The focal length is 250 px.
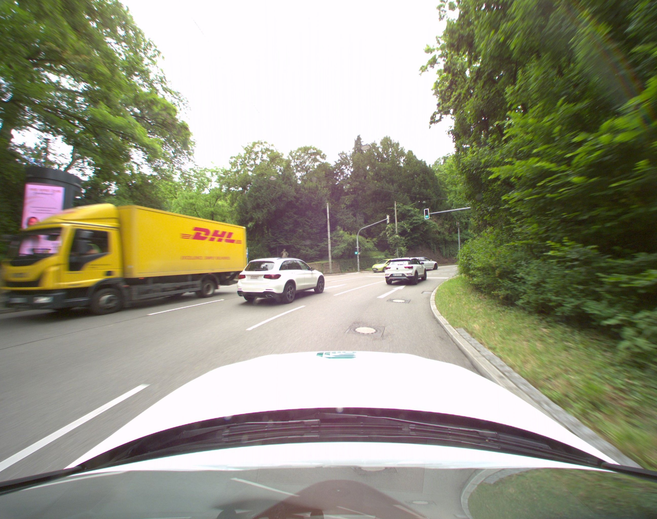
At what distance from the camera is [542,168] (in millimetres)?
3468

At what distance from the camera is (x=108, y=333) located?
5.20 m

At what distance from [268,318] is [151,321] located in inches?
111

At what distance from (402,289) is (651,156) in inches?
382

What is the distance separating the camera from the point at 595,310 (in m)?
3.41

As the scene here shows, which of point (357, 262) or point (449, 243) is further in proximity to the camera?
point (449, 243)

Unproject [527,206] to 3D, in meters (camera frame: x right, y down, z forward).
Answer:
(3.84, -1.01, 4.85)

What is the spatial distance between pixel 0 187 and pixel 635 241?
27.2 m

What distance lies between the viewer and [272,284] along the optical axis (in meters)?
7.96

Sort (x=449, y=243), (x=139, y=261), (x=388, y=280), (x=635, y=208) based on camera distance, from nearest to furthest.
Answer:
(x=635, y=208) < (x=139, y=261) < (x=388, y=280) < (x=449, y=243)

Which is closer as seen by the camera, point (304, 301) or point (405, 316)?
point (405, 316)

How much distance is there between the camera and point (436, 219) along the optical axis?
36.6 metres

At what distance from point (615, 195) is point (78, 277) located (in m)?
11.1

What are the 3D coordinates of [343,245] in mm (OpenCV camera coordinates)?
(1335, -1585, 31999)

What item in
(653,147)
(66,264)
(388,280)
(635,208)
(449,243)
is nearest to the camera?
(653,147)

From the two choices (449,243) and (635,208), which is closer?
(635,208)

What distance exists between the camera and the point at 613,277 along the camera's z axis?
9.93 ft

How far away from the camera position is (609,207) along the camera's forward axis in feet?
10.8

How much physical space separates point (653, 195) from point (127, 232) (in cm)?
1123

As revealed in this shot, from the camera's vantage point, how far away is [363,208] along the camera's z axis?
4046 centimetres

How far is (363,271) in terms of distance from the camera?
1272 inches

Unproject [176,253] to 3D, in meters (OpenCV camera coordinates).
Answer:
(-5.67, -0.16, 8.90)

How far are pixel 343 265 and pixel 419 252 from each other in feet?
43.0
